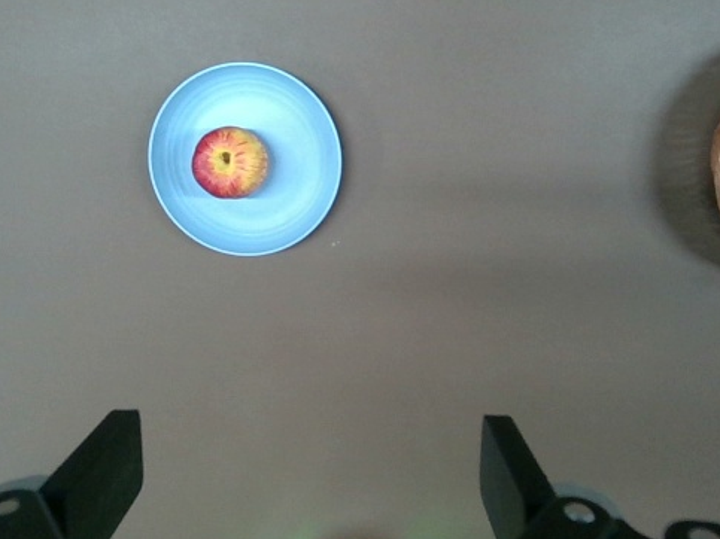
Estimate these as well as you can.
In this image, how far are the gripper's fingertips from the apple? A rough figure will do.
around 426mm
